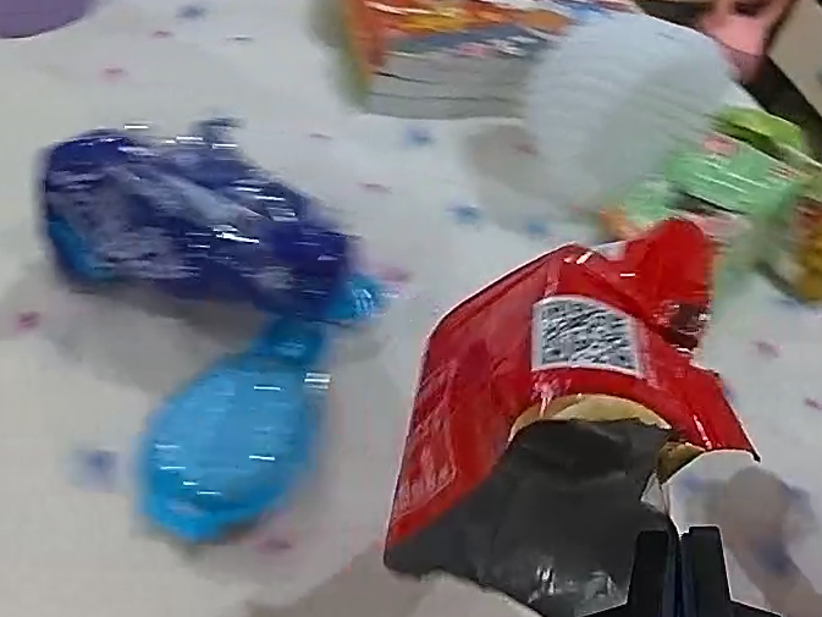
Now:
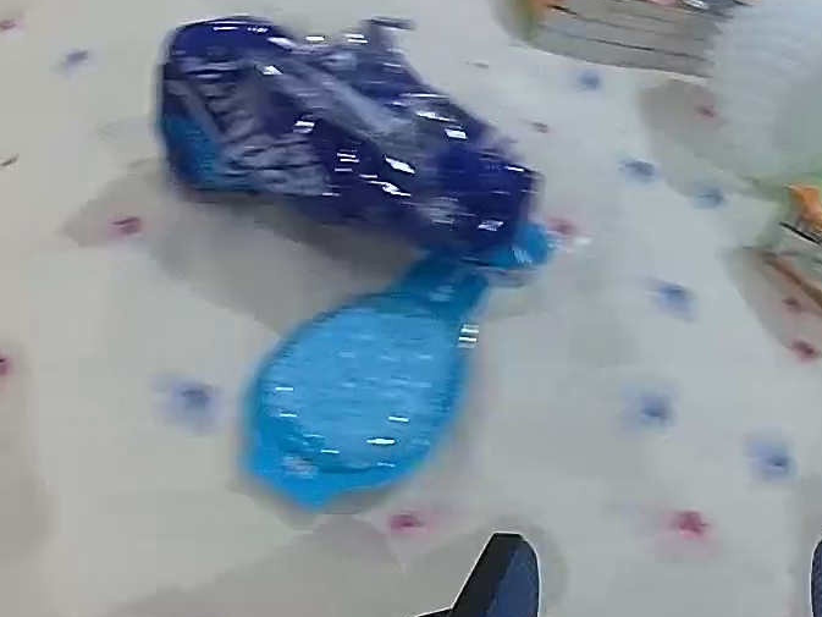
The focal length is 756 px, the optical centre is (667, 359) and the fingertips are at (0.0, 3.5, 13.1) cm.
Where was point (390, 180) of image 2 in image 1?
[234, 258]
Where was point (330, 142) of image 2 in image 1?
[181, 232]
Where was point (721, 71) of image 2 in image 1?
[535, 112]
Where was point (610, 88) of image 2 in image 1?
[438, 141]
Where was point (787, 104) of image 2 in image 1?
[595, 134]
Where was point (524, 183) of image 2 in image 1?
[342, 248]
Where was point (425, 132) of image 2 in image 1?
[257, 214]
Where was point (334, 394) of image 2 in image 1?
[208, 445]
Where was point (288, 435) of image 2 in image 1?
[176, 485]
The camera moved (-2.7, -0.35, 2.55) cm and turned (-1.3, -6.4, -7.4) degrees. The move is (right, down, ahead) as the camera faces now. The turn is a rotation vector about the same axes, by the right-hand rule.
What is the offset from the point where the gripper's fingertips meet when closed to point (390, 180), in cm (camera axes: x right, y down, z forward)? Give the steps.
Match in image 1: (234, 258)
Lens distortion: too large to triangulate
Estimated depth ≈ 15.2 cm
Right of the camera ≈ -6.0 cm
Down from the camera ≈ -3.9 cm
Offset = (right, down, depth) − fingertips = (-6.0, -3.9, 15.2) − (0.0, 3.5, 13.1) = (-6.0, -7.4, 2.1) cm
Between the fingers? no
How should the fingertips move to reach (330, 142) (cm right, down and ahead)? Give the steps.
Match in image 1: (181, 232)
Lens distortion: too large to triangulate
Estimated depth ≈ 15.0 cm
Right of the camera ≈ -7.4 cm
Down from the camera ≈ -4.8 cm
Offset = (right, down, depth) − fingertips = (-7.4, -4.8, 15.0) − (0.0, 3.5, 13.1) = (-7.4, -8.3, 1.9) cm
Between the fingers? no
